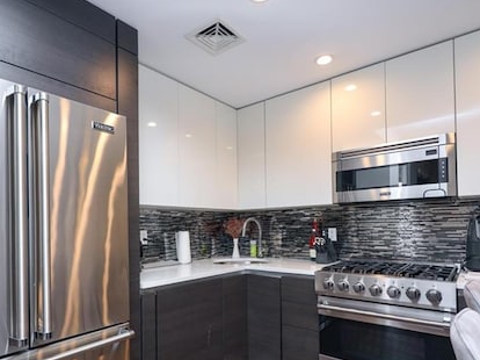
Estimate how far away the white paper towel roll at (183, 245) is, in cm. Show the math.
Endpoints: (182, 230), (184, 264)
Real size ≈ 29.5 cm
Size in pixels = √((184 − 182)² + (264 − 230)²) = 34 px
Focal length ≈ 320 px
Depth = focal length × real size / size in pixels = 320 × 29.5 / 34 = 277.6 cm
